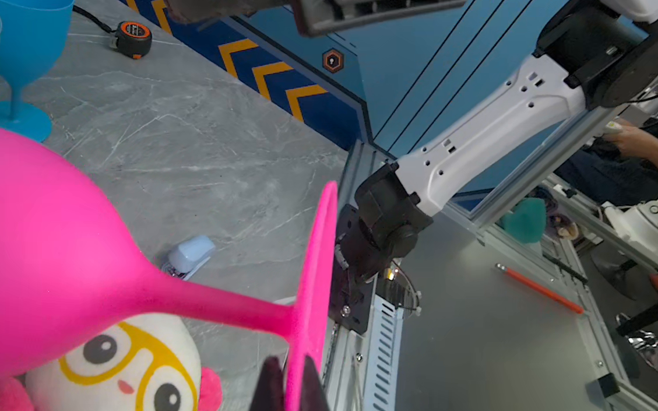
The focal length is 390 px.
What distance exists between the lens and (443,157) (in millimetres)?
446

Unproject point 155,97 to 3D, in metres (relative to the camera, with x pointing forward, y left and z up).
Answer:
(0.570, 0.271, 0.158)

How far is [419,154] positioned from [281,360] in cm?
26.1

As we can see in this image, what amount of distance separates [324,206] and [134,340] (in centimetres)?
24.4

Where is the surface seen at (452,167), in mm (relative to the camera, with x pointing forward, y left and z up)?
(445, -133, 42)

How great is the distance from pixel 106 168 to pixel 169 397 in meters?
0.282

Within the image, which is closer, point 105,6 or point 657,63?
point 657,63

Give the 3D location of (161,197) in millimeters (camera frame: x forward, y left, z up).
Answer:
(469, 209, 10)

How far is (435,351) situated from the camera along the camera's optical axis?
0.565 m

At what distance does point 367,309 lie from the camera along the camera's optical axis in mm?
533

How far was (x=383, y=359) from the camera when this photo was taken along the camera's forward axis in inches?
20.04

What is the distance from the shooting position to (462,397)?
541 mm

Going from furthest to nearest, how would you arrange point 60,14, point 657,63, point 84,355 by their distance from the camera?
1. point 657,63
2. point 60,14
3. point 84,355

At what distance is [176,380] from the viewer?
0.293 m

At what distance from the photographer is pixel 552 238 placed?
0.999 meters

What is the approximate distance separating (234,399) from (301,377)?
340mm

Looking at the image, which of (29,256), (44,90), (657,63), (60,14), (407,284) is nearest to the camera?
(29,256)

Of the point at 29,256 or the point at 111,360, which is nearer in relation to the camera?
the point at 29,256

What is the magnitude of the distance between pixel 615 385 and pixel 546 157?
35.0 cm

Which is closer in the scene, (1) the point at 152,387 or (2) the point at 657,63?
(1) the point at 152,387

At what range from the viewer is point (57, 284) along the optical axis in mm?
100

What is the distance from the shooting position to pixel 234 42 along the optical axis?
0.757m
